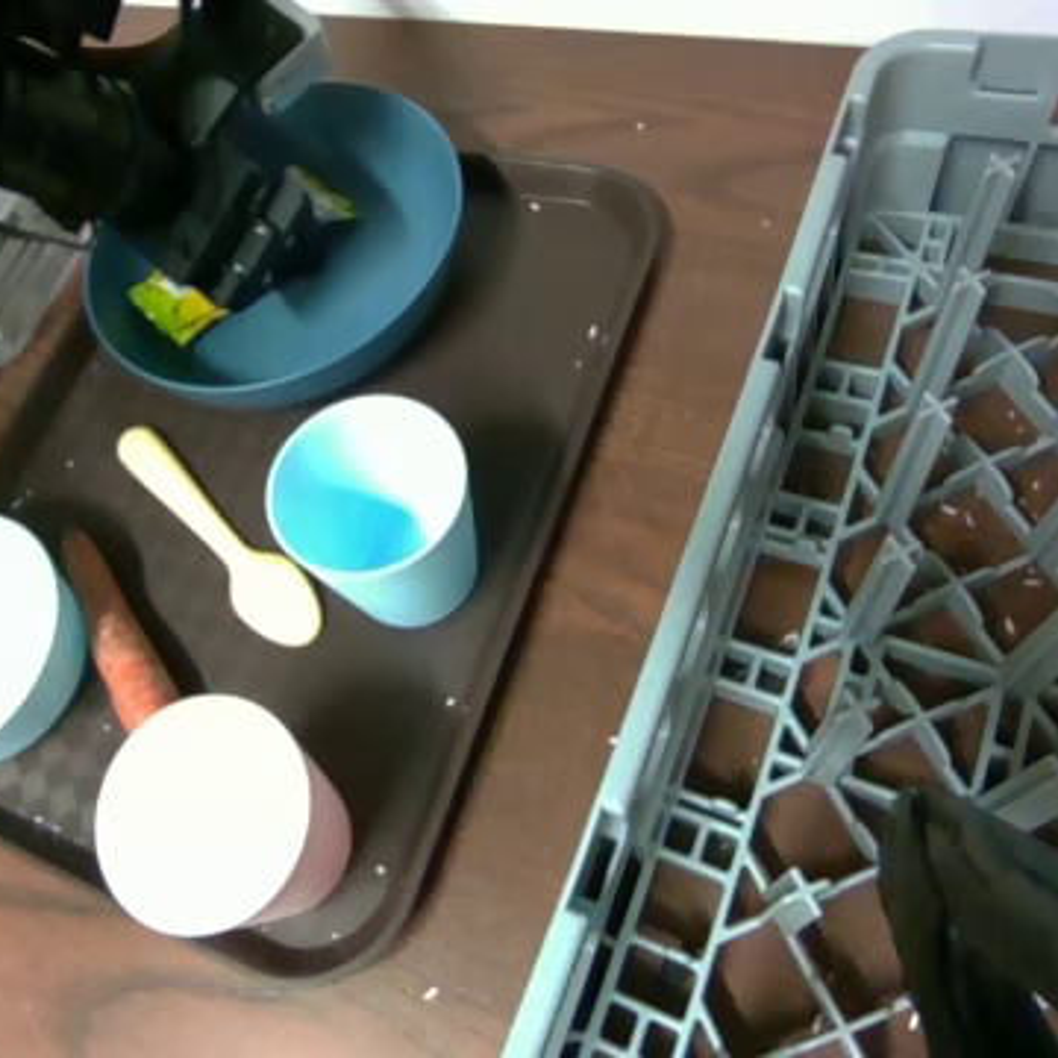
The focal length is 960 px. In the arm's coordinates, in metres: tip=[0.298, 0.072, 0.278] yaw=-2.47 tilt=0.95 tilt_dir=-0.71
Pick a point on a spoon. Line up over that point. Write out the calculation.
Spoon: pixel (274, 601)
Going straight down, the gripper lands at: (582, 979)
Error right in the image ≈ -0.129 m
Error up in the image ≈ 0.159 m
Image right, in the arm's axes = (cos(yaw), sin(yaw)) = (cos(-2.47), sin(-2.47)) = (-0.783, -0.622)
Image up, in the arm's axes = (-sin(yaw), cos(yaw)) = (0.622, -0.783)
Move = error right × image right + error up × image up = -0.129 × (-0.783, -0.622) + 0.159 × (0.622, -0.783) = (0.200, -0.044) m
Target = tip + move = (0.298, 0.072) + (0.200, -0.044) = (0.498, 0.028) m
Distance to move = √(0.200² + (-0.044)²) = 0.205 m
Lined up before the move (within 0.02 m)? 0.205 ≥ 0.02, so no
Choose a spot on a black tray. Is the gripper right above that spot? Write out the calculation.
Black tray: pixel (380, 695)
Going straight down, the gripper lands at: (582, 979)
Error right in the image ≈ -0.081 m
Error up in the image ≈ 0.115 m
Image right, in the arm's axes = (cos(yaw), sin(yaw)) = (cos(-2.47), sin(-2.47)) = (-0.783, -0.622)
Image up, in the arm's axes = (-sin(yaw), cos(yaw)) = (0.622, -0.783)
Move = error right × image right + error up × image up = -0.081 × (-0.783, -0.622) + 0.115 × (0.622, -0.783) = (0.135, -0.040) m
Target = tip + move = (0.298, 0.072) + (0.135, -0.040) = (0.433, 0.032) m
Distance to move = √(0.135² + (-0.040)²) = 0.141 m
Lined up (within 0.02 m)? 0.141 ≥ 0.02, so no
